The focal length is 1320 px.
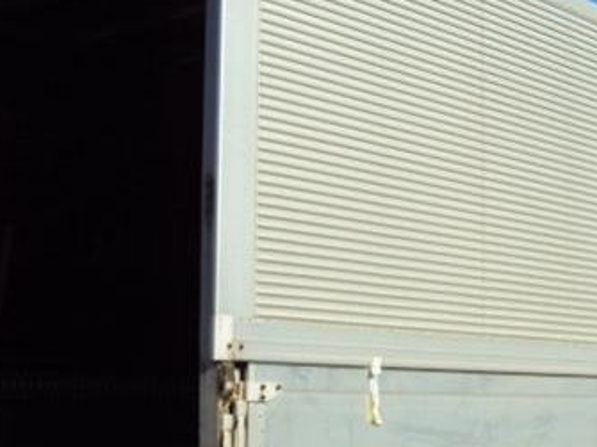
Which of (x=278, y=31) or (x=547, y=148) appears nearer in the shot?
(x=278, y=31)

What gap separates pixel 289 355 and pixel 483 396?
1347 mm

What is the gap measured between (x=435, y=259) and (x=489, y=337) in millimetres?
530

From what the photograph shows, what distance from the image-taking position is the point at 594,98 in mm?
7214

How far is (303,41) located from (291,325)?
1.18 metres

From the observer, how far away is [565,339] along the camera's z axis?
676 centimetres

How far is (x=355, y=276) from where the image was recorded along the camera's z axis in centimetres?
560

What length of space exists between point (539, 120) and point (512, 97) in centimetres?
27

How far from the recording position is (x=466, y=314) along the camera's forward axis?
6.14 m

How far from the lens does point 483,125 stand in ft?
21.1

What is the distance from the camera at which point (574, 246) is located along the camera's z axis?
6944mm

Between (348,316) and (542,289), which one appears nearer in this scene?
(348,316)

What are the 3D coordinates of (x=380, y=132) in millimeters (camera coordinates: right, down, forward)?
(362, -400, 5833)

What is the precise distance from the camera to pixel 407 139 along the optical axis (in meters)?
5.98

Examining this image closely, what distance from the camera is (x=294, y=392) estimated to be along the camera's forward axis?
207 inches

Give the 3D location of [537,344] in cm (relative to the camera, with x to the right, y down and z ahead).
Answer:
(120, 60, 654)

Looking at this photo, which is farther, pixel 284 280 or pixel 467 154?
pixel 467 154

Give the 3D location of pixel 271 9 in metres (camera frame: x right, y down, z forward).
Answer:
(-0.10, -0.86, 5.38)

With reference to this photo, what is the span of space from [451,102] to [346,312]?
130 cm

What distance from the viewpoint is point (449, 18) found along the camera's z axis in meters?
6.30

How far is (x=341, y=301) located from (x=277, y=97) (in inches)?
35.0
